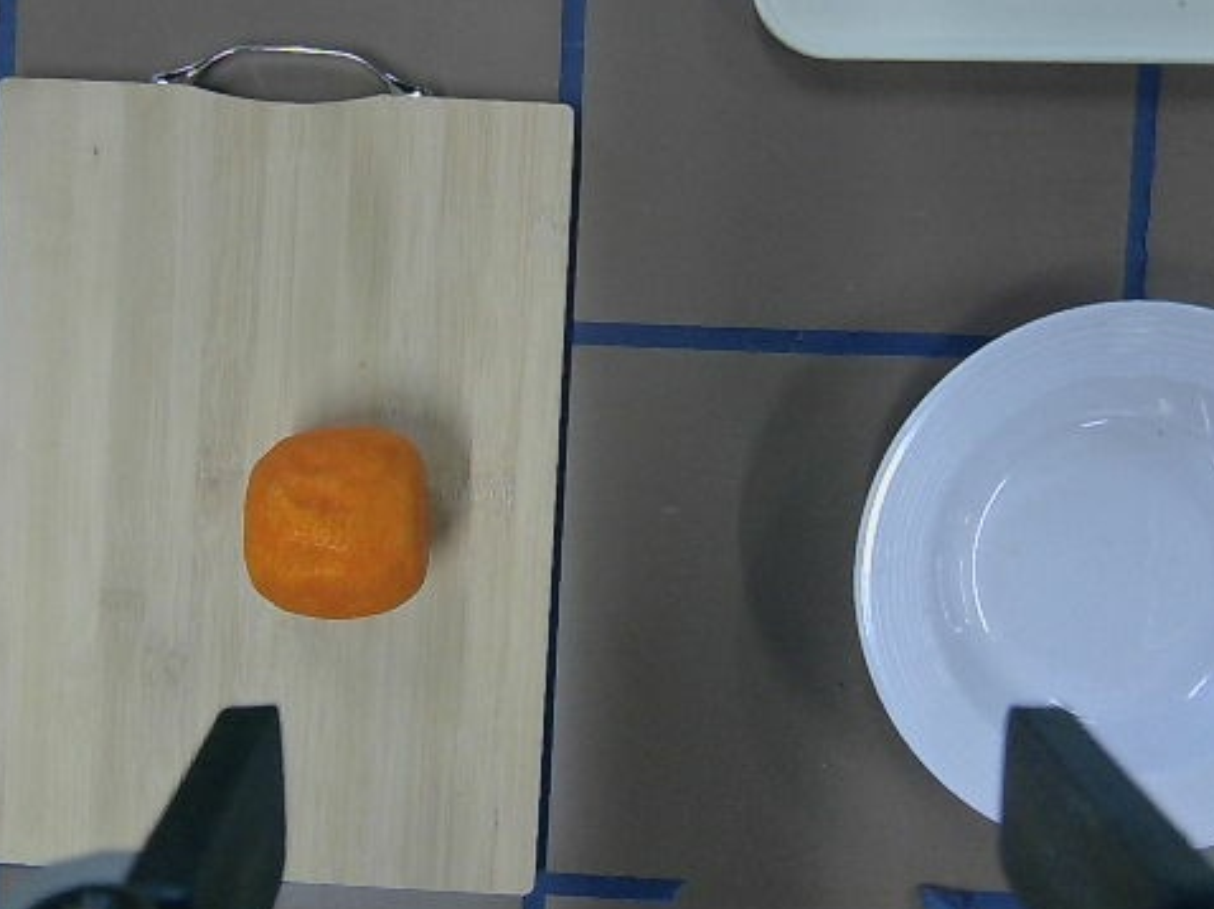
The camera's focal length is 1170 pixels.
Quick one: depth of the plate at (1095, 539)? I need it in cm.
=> Somewhere near 49.6 centimetres.
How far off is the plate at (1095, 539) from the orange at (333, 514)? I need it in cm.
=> approx 31.8 centimetres
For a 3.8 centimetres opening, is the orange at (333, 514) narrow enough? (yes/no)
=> no
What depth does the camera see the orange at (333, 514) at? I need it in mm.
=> Roughly 436 millimetres.
